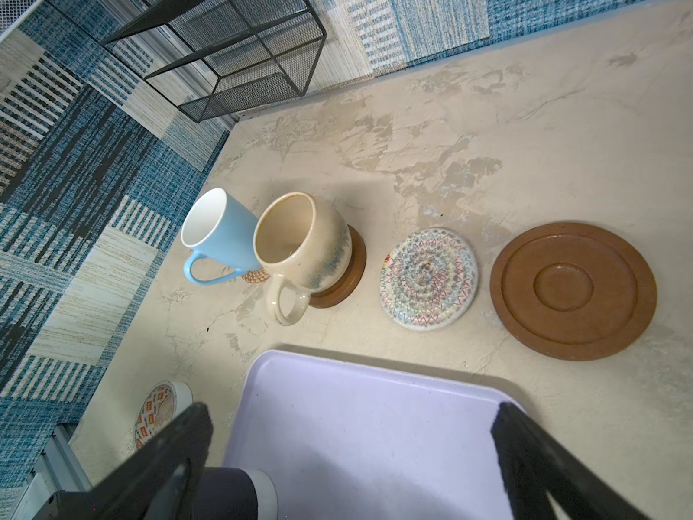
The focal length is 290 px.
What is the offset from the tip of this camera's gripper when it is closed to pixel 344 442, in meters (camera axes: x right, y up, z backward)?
(-0.005, -0.117, -0.193)

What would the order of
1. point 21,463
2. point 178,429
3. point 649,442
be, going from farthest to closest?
point 21,463 → point 649,442 → point 178,429

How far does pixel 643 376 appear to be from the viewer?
202mm

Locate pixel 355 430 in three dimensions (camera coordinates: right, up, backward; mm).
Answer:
(9, -156, -288)

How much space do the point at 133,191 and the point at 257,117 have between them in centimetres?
31.6

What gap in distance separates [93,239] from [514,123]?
77.0 centimetres

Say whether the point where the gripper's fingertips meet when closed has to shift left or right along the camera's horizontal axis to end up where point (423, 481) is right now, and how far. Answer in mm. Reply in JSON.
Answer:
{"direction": "right", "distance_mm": 62}

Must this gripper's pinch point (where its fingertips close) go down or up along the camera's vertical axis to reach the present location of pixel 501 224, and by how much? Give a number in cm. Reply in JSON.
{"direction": "up", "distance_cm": 8.4}

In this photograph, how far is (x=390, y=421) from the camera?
275 millimetres

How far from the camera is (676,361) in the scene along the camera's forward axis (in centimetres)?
19.6

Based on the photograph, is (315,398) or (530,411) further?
(315,398)

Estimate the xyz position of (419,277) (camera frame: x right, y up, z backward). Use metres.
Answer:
(0.078, -0.017, -0.312)

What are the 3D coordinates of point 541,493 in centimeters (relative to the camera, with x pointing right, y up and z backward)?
(5.3, -5.9, -7.8)

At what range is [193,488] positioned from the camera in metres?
0.089

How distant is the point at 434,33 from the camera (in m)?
0.448

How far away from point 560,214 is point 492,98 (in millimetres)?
179

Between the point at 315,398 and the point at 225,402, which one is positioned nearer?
the point at 315,398

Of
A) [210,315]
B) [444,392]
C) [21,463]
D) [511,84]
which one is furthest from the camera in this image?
[21,463]

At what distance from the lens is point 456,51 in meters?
0.455

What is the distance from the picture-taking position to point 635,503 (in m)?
0.182

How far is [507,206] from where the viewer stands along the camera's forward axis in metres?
0.299

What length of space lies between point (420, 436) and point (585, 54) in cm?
42.1

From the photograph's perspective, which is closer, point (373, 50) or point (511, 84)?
point (511, 84)

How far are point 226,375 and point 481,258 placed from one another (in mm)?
358

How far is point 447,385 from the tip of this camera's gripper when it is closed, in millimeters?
194

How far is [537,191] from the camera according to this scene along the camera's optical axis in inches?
11.40

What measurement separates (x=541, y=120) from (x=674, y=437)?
28.5 centimetres
